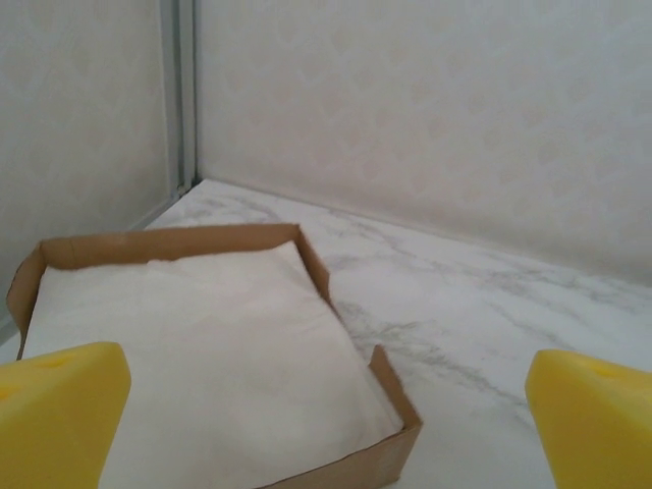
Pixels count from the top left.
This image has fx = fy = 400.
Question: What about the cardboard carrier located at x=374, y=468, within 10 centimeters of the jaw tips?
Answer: nope

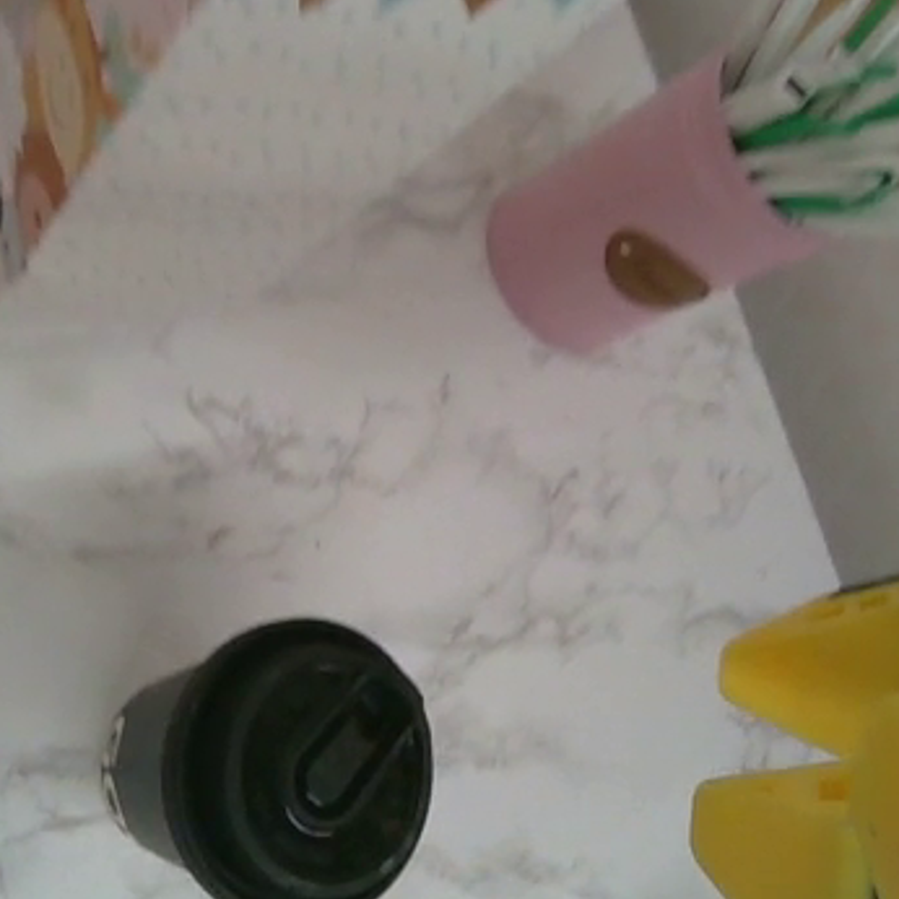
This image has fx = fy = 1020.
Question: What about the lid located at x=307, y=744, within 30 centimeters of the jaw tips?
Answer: yep

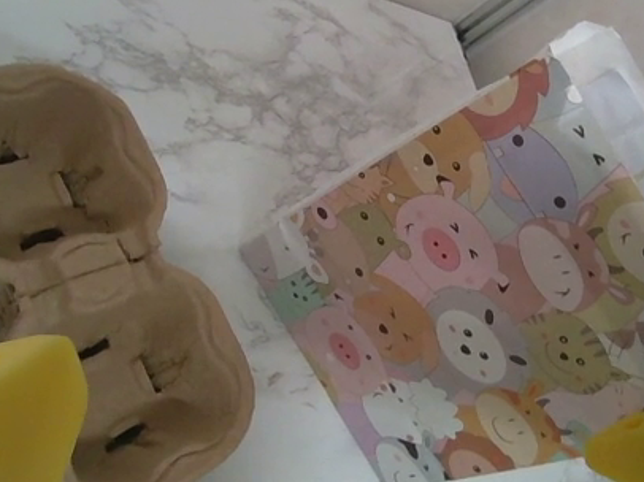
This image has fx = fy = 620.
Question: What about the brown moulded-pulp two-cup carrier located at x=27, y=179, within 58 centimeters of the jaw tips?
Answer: yep

